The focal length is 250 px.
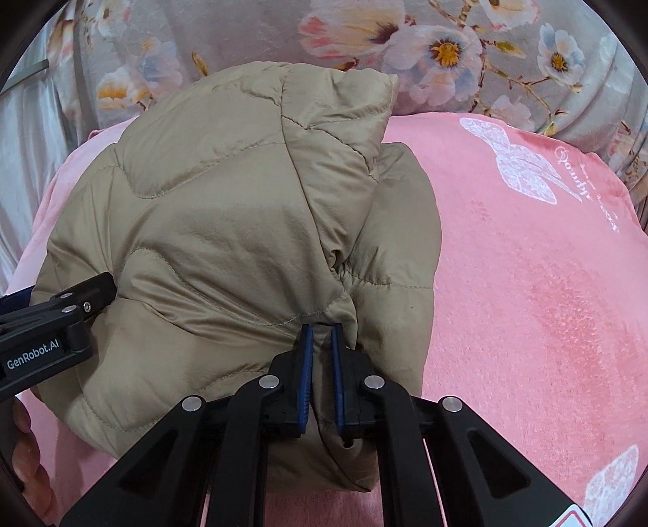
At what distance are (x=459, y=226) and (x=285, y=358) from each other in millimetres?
190

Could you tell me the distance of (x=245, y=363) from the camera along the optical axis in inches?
3.85

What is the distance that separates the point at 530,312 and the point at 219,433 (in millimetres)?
199

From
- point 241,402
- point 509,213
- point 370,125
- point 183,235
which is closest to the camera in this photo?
point 241,402

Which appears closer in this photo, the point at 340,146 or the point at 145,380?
the point at 145,380

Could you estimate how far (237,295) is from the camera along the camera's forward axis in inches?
3.92

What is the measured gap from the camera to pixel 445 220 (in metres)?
0.208

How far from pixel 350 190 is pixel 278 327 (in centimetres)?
6.9

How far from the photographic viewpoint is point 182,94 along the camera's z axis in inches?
5.22

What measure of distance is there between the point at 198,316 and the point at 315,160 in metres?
0.085

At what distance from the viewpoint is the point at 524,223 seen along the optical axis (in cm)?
20.1

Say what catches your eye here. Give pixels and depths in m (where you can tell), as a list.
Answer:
- grey floral cloth (446, 49)
- jacket (227, 227): 0.094 m
- pink blanket (527, 284): 0.153 m

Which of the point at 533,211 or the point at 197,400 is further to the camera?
the point at 533,211

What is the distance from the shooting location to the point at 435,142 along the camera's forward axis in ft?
1.011

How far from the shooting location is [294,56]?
12.53 inches

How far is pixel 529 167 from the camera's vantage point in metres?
0.289

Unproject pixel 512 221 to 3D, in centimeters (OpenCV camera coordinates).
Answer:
(19.3, -5.2, 20.3)

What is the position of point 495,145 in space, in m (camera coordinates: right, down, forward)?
(0.304, -0.225, 0.331)
